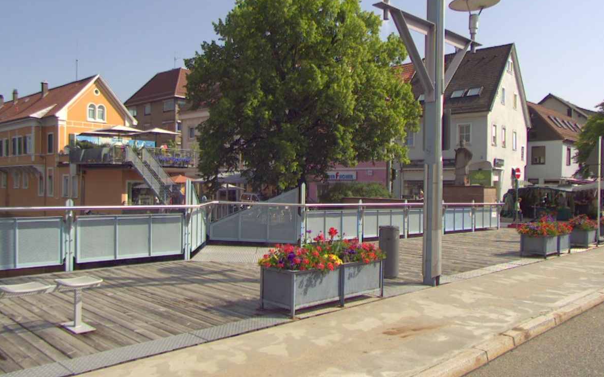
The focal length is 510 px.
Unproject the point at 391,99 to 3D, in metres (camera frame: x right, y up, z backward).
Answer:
(4.78, 4.64, -27.98)

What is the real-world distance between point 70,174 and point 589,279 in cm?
4192

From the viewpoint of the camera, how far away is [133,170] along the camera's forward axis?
37924mm

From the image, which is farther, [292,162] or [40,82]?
[40,82]

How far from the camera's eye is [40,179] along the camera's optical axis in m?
46.7

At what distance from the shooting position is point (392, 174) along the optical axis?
3013 cm

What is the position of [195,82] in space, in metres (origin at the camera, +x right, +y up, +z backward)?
(-5.87, 5.63, -27.49)

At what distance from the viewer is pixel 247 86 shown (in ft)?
81.0

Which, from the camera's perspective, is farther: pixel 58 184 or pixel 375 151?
pixel 58 184

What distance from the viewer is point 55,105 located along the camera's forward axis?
4515 cm

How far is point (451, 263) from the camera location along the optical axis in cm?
991

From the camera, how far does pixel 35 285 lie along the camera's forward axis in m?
47.0

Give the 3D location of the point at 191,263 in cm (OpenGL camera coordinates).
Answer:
(-194, -127, -874)

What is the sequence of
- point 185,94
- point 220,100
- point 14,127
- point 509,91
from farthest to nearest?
point 14,127 > point 509,91 > point 185,94 > point 220,100

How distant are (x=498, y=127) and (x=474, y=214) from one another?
23.5 m

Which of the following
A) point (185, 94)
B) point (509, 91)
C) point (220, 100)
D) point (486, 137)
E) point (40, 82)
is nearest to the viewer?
point (220, 100)

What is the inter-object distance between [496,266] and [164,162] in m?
33.3

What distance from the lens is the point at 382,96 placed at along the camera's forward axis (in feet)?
85.8

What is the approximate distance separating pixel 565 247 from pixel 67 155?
40723mm

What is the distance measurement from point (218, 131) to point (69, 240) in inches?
759

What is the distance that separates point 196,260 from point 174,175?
29435mm

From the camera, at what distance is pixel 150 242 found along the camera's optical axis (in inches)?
345
